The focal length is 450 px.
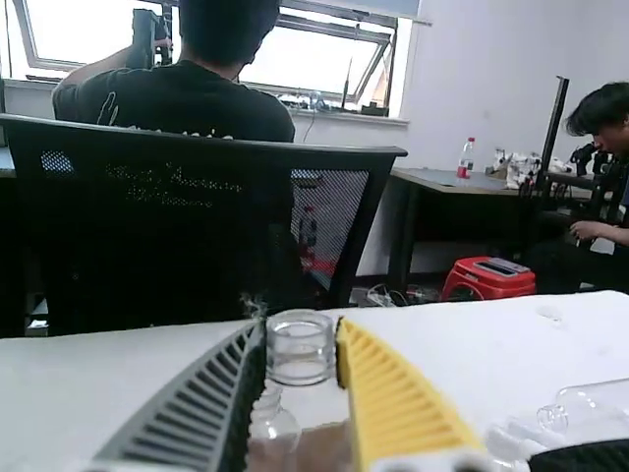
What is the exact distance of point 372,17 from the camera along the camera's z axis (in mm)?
2081

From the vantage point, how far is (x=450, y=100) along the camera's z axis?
2299 mm

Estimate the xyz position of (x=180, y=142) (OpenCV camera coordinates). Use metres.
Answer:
(-0.136, -0.097, 0.484)

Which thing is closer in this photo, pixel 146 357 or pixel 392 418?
pixel 392 418

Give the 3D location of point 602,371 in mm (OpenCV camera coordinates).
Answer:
(261, 123, 392)

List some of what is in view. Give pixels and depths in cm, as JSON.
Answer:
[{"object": "black chair", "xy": [198, 198], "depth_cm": 51.6}]

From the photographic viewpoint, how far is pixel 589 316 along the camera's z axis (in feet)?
1.623

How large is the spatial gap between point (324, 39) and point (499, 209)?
1.141 meters

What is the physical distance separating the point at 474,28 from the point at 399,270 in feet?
4.179

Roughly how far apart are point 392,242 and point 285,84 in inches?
36.05

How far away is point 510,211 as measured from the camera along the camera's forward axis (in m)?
2.122

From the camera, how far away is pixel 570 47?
2.392 m

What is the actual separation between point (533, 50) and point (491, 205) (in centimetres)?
92.6

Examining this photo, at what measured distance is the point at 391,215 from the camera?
2.152 metres

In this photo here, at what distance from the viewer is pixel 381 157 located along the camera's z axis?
0.531 meters

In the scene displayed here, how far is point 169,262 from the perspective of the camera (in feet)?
1.782

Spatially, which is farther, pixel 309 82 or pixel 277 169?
pixel 309 82

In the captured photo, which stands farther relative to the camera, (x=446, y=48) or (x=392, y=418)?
(x=446, y=48)
